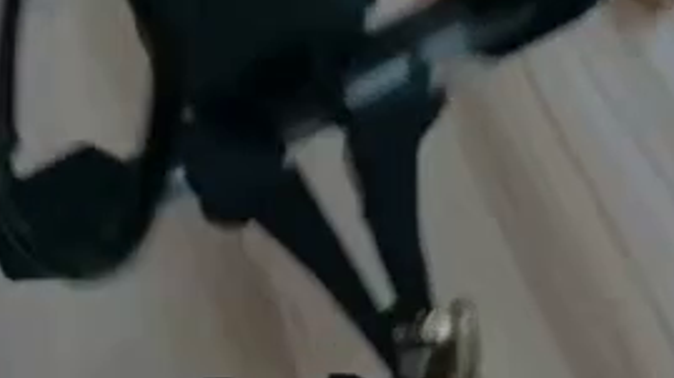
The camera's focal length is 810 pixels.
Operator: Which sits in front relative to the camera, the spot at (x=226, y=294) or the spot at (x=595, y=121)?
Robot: spot at (x=226, y=294)
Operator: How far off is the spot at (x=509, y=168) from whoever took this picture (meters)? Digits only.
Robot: 0.40
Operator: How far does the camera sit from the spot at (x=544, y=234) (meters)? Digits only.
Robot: 0.39
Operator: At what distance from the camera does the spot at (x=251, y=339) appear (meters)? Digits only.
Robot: 0.33
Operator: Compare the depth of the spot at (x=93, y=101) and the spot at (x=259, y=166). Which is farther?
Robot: spot at (x=93, y=101)
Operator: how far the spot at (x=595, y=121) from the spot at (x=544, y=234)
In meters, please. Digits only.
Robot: 0.07
